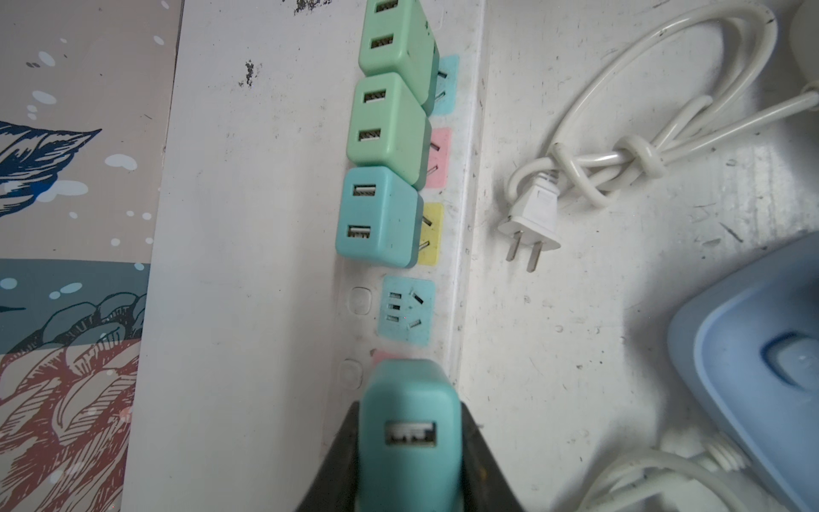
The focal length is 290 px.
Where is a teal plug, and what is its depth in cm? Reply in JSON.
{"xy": [410, 452], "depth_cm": 6.9}
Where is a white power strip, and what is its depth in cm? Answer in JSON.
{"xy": [456, 18], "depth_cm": 17.1}
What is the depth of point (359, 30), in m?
0.243
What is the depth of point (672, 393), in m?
0.138
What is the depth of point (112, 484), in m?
0.339
